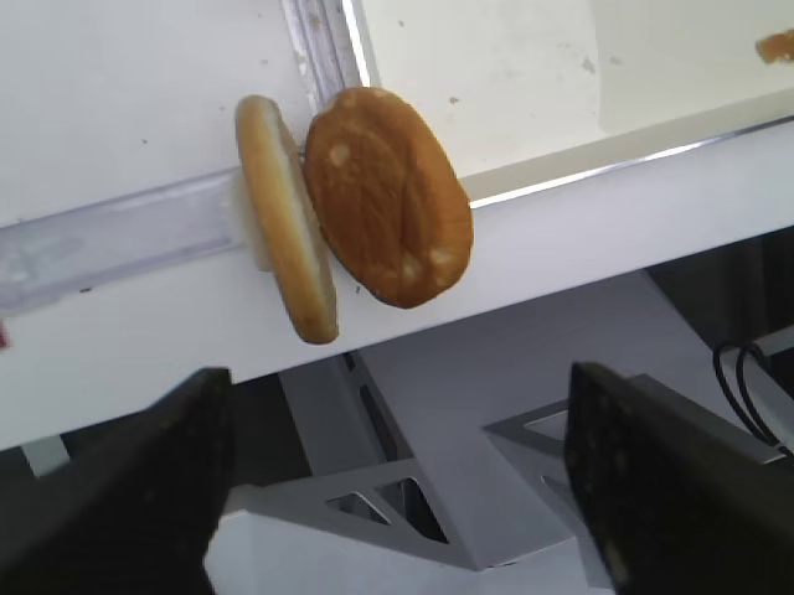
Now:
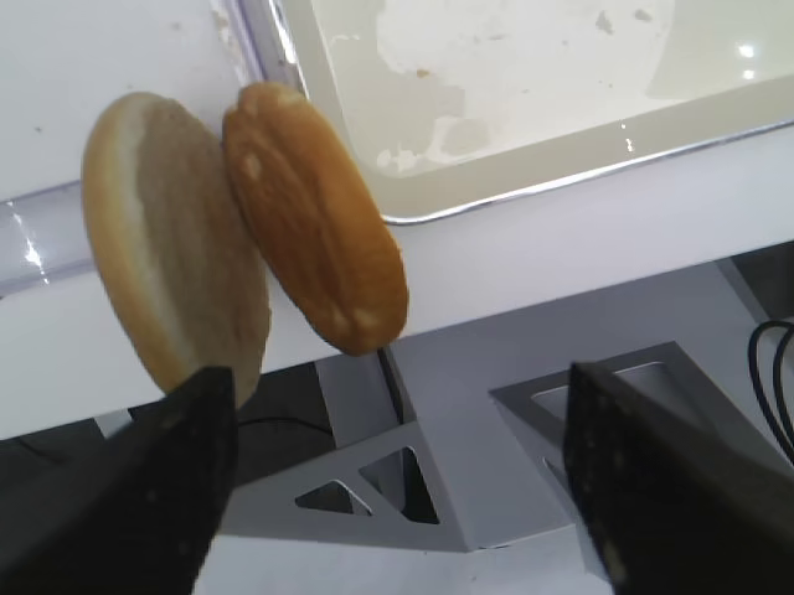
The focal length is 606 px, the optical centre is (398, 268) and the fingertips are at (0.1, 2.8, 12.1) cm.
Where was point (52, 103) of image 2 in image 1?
[159, 122]
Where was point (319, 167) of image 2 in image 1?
[411, 135]
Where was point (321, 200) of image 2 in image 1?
[412, 158]
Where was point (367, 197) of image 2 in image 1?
[445, 157]
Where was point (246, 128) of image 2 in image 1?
[340, 121]
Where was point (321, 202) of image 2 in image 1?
[411, 160]
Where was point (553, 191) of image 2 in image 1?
[557, 189]
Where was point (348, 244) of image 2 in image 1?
[433, 190]
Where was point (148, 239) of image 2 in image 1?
[291, 181]
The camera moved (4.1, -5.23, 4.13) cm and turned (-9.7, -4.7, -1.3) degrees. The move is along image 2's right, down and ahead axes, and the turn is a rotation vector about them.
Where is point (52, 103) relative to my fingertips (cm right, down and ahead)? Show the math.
Same point in image 1: (159, 122)
Lens distortion: small
With the camera's turn undone = (159, 122) rotated by (9.7, 4.7, 1.3) degrees = (208, 9)
Parallax in x = 208 - 52 = 156 px
Pixels from centre = 208 - 398 = -190 px
Depth = (focal length * move right - pixels from centre * move ahead) / parallax = (606 * 4.1 - (-190) * 4.13) / 156 = (2484.6 - (-784.7)) / 156 = 3269.3 / 156 = 21.0 cm
Right of the camera ~ -11.9 cm
Down from the camera ~ -5.6 cm
From the fingertips = (right, down, depth) - fingertips = (-11.9, -5.6, 21.0) - (0.1, 2.8, 12.1) = (-12.0, -8.4, 8.9) cm
Between the fingers? no
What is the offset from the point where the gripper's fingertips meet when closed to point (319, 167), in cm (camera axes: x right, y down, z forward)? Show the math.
Same point in image 1: (411, 135)
Lens distortion: small
With the camera's turn undone = (411, 135) rotated by (9.7, 4.7, 1.3) degrees = (468, 22)
Parallax in x = 468 - 319 = 149 px
Pixels from centre = 468 - 398 = 70 px
Depth = (focal length * move right - pixels from centre * move ahead) / parallax = (606 * 4.1 - 70 * 4.13) / 149 = (2484.6 - 289.1) / 149 = 2195.5 / 149 = 14.7 cm
Right of the camera = (x - centre x) * depth / focal length = (319 - 398) * 14.7 / 606 = -1.9 cm
Down from the camera = (y - centre y) * depth / focal length = (167 - 268) * 14.7 / 606 = -2.4 cm
From the fingertips = (right, down, depth) - fingertips = (-1.9, -2.4, 14.7) - (0.1, 2.8, 12.1) = (-2.0, -5.2, 2.6) cm
Between the fingers? no
